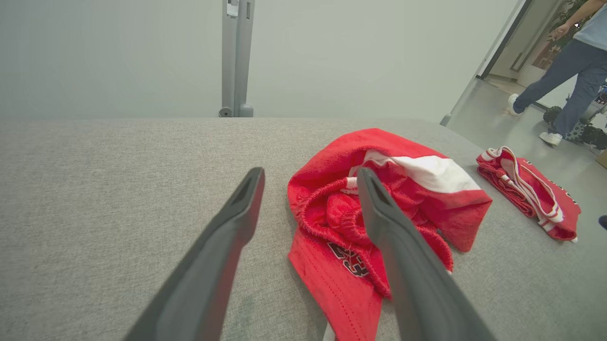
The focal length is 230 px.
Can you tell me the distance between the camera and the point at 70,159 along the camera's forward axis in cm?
22.4

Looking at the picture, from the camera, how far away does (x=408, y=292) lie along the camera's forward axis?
61 millimetres

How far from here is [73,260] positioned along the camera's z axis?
154 mm

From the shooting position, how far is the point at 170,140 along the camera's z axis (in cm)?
28.3

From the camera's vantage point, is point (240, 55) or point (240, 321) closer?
point (240, 321)

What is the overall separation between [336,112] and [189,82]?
1.586 ft

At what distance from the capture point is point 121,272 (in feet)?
0.512

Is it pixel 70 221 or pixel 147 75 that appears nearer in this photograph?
pixel 70 221

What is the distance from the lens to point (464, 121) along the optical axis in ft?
6.749

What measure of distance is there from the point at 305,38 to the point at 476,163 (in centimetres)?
51.1

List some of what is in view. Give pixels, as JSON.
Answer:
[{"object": "person", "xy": [568, 61]}]

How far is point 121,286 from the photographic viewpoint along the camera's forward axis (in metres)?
0.150

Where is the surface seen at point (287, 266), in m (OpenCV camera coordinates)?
(-0.013, 0.084, 0.187)

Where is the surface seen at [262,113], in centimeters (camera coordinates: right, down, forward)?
(-12.6, -15.8, 72.6)

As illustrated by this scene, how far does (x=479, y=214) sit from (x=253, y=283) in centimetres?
21.4

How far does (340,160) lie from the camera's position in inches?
7.98

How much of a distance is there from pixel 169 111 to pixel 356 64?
0.571 m

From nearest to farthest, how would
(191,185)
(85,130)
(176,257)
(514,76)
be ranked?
(176,257) → (191,185) → (85,130) → (514,76)
